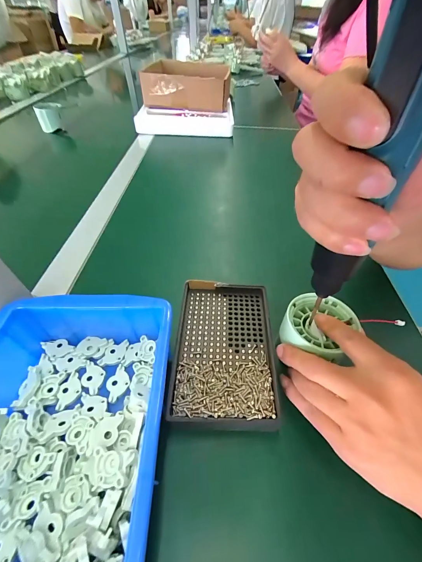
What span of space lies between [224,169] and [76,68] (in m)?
0.975

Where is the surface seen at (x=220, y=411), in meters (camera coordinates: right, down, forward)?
(0.008, 0.101, 0.191)

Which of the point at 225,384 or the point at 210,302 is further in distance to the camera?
the point at 210,302

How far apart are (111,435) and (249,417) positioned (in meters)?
0.101

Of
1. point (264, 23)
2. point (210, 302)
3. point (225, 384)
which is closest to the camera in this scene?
point (225, 384)

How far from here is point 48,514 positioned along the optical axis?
159 millimetres

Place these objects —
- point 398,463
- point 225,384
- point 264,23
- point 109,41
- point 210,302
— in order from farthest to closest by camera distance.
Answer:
point 109,41 → point 264,23 → point 210,302 → point 225,384 → point 398,463

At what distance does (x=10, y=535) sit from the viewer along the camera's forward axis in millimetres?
155

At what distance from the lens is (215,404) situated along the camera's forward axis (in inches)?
7.70

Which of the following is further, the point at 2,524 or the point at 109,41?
the point at 109,41

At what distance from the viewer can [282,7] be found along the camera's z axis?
1.597 m

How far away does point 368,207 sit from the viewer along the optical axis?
0.115 metres

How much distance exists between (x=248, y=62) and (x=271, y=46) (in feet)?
1.586

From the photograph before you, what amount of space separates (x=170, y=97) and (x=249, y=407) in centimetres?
73.1

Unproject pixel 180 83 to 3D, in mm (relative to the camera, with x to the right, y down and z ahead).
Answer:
(-71, -475, 604)

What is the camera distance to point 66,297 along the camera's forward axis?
0.218 m

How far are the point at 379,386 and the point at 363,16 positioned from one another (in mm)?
1060

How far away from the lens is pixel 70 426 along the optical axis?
0.190 metres

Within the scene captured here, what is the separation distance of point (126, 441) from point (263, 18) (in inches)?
91.92

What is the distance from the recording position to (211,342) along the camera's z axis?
0.240 meters

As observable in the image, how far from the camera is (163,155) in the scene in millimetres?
653

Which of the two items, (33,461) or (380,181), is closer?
(380,181)

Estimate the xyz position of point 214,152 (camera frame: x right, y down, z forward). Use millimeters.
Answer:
(12, -341, 665)
